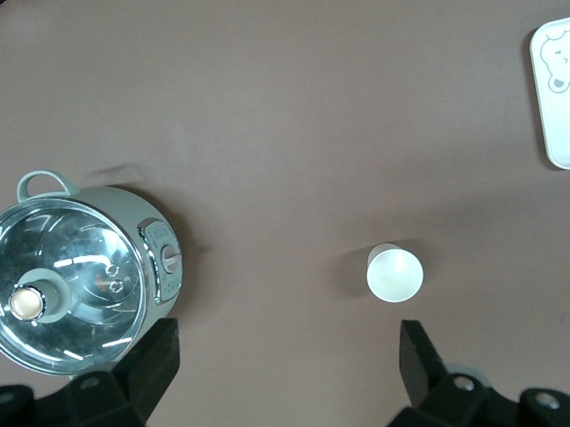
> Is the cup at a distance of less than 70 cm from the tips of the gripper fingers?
yes
